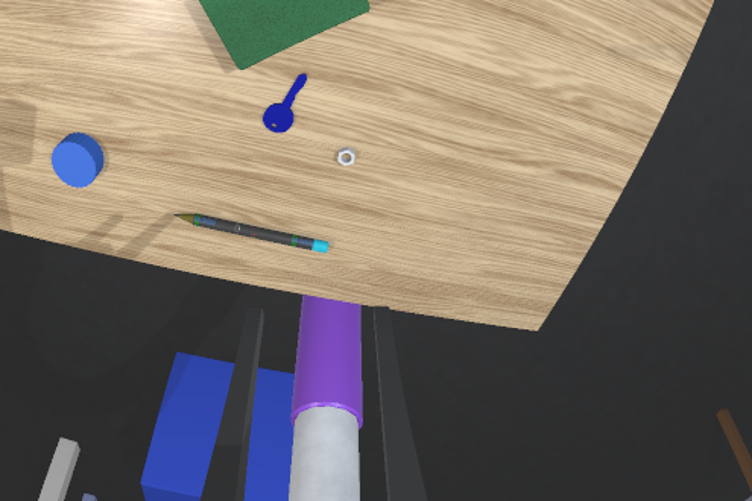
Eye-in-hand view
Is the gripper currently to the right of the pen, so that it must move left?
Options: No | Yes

Yes

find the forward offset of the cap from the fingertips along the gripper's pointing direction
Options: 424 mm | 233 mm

233 mm

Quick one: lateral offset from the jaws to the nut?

11 mm right

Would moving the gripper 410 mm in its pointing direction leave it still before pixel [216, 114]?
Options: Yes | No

No

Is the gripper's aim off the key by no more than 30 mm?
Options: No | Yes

No

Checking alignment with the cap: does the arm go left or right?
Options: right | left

left

